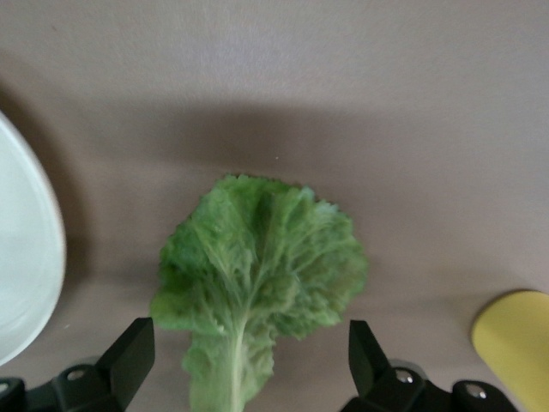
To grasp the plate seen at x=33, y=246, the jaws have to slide left.
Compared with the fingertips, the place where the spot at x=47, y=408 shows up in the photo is lower.
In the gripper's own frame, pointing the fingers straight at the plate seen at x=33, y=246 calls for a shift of 5.0 inches to the left and 1.4 inches up.
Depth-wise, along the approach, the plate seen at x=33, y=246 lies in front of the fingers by 1.1 inches.
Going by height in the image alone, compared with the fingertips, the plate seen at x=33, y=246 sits higher.
